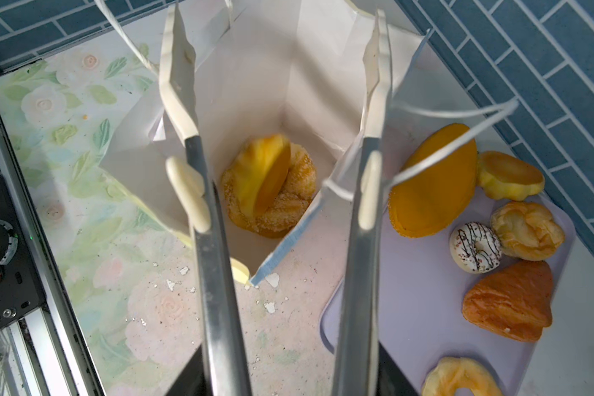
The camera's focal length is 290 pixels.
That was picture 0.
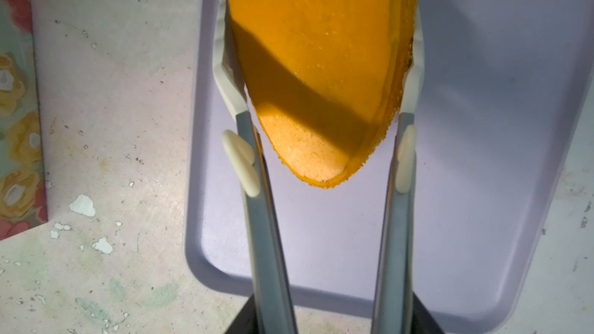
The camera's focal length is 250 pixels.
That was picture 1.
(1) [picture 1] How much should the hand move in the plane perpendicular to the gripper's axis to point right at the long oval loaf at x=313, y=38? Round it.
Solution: 0 centimetres to the left and 8 centimetres up, roughly.
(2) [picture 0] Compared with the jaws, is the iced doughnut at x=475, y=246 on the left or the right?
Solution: right
